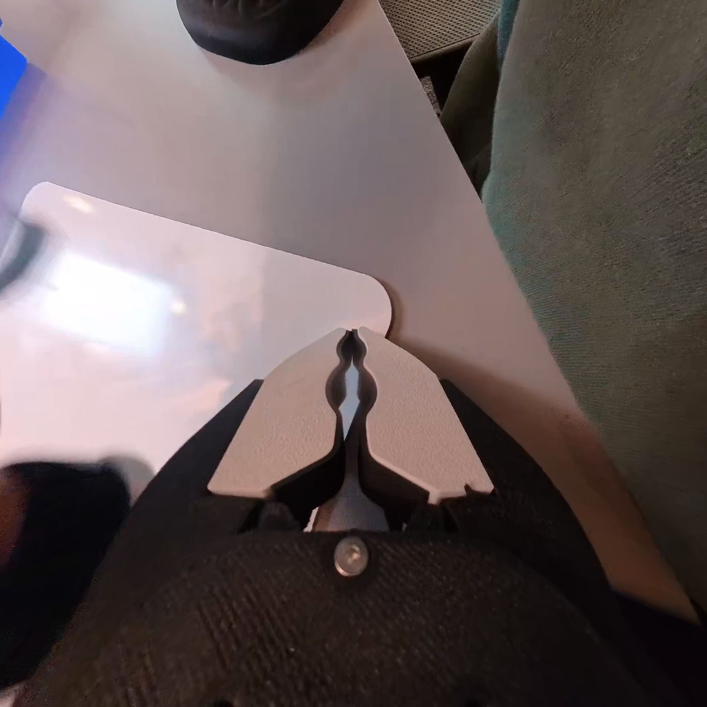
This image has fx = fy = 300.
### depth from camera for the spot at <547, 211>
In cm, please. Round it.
It's 12 centimeters away.

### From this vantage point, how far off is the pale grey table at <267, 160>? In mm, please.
Approximately 182 millimeters.

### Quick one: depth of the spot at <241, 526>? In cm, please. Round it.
Roughly 6 centimeters.

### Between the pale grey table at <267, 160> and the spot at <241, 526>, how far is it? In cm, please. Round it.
Somewhere around 20 centimeters.

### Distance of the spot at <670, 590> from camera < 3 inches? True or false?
False

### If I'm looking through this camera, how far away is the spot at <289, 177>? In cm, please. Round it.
Roughly 18 centimeters from the viewpoint.

